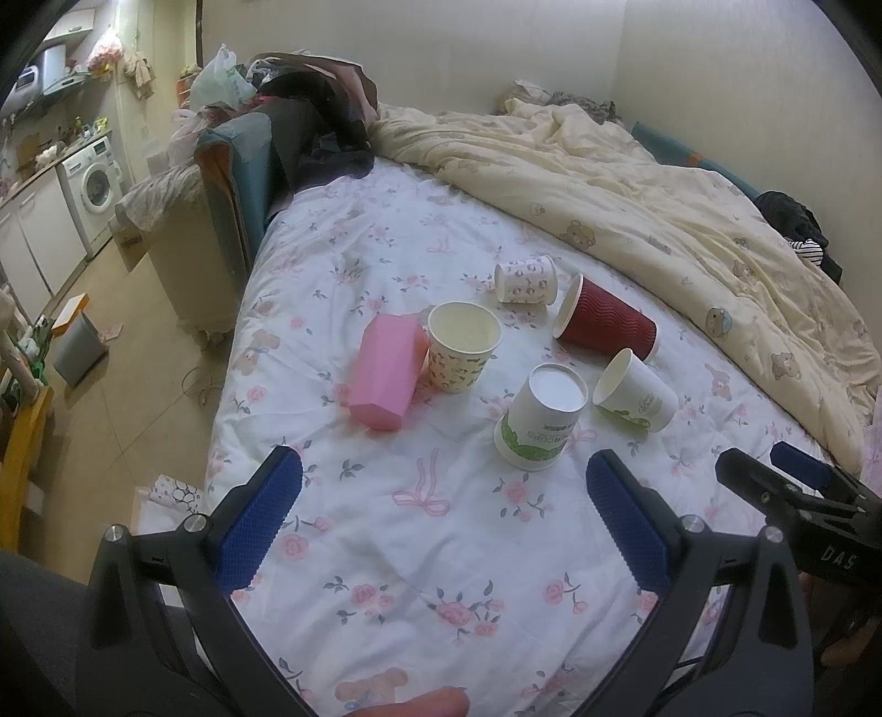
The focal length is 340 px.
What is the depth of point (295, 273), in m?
0.424
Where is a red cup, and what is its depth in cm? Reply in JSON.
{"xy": [595, 320], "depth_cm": 36.2}
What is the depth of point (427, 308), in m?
0.424
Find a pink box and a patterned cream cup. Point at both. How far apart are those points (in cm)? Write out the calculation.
Pink box: at (393, 349), depth: about 30.0 cm
Patterned cream cup: at (463, 332), depth: about 31.0 cm
Gap in the image plane: about 6.5 cm
Depth gap = 31.0 - 30.0 = 1.0 cm
Distance = sqrt(gap in the image plane^2 + depth gap^2) = sqrt(6.5^2 + 1.0^2) = 6.6 cm
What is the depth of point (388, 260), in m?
0.484
